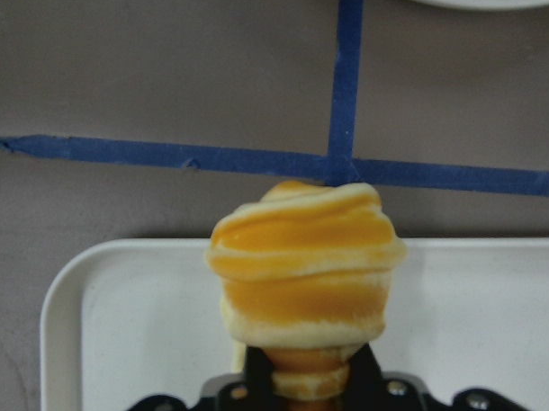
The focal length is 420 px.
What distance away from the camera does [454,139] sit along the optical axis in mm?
170

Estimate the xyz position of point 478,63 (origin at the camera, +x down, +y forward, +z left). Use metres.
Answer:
(-0.058, 0.169, -0.083)

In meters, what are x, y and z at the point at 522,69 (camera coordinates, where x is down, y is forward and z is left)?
(-0.055, 0.168, -0.100)

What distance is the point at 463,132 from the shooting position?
170mm

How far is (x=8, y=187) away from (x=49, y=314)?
0.058 metres

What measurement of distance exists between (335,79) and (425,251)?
79mm

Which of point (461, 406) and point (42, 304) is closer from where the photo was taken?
point (461, 406)

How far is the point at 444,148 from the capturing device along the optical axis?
17.0 cm

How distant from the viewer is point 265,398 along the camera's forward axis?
0.374ft

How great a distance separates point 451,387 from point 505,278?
0.161ft

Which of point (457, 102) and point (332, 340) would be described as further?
point (457, 102)

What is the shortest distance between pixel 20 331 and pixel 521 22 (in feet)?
0.800

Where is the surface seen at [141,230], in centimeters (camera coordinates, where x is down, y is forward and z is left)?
(1.1, 17.5, 5.5)

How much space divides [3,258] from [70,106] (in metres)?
0.071

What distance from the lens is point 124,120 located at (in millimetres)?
175

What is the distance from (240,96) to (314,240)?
80 millimetres

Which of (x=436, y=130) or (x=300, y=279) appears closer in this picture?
(x=300, y=279)

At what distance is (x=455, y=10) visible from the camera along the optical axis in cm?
16.9

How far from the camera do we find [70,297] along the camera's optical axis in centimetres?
16.9

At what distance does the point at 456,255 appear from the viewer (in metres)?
0.168

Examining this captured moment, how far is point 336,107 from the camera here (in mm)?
172
